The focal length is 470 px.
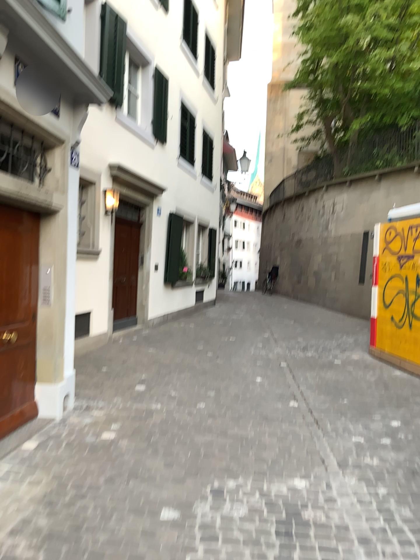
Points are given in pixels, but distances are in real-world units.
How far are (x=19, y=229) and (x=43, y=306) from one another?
2.41 ft

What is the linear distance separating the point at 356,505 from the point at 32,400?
2.75 m

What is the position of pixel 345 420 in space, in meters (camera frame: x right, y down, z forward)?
(1.31, 1.37, 4.53)

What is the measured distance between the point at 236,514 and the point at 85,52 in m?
4.60

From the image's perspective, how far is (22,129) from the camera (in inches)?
143

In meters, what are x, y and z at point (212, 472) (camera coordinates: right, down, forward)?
(0.01, 1.38, 3.33)

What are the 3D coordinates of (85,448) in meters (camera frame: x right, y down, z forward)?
(-0.96, 1.31, 3.59)

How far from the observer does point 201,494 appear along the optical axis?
3.01m

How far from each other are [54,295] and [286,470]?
2426 millimetres

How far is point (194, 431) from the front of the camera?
161 inches

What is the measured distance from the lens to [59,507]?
2758 mm

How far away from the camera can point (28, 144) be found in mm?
3725

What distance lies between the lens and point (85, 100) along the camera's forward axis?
13.9ft

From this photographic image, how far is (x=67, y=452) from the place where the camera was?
350cm

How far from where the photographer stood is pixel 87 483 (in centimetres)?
306

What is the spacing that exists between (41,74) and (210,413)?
3.31m

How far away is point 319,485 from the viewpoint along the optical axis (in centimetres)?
322
